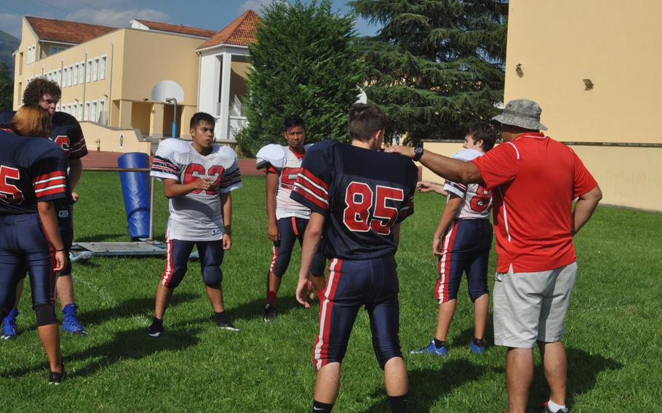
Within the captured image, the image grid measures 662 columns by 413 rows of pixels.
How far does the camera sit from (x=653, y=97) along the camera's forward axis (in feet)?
81.4

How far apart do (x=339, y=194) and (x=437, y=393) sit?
2003 mm

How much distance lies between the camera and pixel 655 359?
245 inches

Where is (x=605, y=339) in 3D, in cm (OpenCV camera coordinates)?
(259, 125, 684)

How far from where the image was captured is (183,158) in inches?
256

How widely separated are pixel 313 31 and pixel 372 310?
92.0 ft

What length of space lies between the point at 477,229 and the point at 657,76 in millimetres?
21197

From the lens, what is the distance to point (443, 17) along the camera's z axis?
39.0 metres

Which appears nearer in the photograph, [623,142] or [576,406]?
[576,406]

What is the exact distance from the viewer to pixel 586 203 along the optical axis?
4824mm

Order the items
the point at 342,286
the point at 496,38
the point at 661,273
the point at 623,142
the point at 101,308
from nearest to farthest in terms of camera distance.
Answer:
the point at 342,286, the point at 101,308, the point at 661,273, the point at 623,142, the point at 496,38

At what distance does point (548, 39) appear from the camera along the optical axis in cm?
2830

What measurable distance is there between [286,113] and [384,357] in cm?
2723

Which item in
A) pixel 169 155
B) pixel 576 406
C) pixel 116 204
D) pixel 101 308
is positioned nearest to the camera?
pixel 576 406

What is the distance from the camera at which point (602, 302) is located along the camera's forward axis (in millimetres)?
8695

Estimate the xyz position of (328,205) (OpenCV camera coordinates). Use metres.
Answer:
(-0.01, -0.01, 4.19)

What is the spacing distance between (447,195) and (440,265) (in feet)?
2.06

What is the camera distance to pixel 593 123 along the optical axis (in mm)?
26812

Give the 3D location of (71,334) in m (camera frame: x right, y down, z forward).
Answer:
(-2.34, 1.16, 6.54)

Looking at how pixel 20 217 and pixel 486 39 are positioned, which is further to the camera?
pixel 486 39

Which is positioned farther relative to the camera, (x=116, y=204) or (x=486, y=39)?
(x=486, y=39)

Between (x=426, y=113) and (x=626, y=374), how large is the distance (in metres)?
32.8

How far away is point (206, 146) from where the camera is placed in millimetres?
6559
